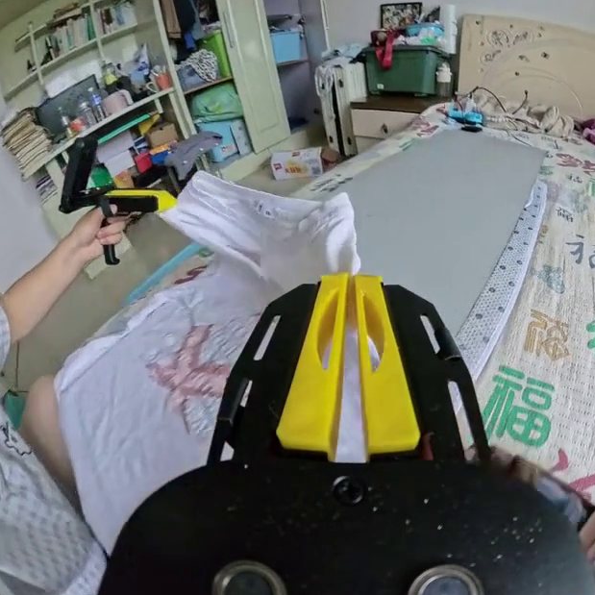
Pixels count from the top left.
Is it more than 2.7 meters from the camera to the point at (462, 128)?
no
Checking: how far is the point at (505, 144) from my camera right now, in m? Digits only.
1.12
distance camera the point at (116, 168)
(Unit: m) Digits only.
2.58
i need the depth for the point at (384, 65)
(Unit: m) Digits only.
1.87
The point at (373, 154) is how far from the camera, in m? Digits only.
1.28
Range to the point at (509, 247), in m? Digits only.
0.62
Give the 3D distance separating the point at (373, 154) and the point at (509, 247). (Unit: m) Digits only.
0.94
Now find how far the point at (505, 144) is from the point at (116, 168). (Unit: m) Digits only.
3.68
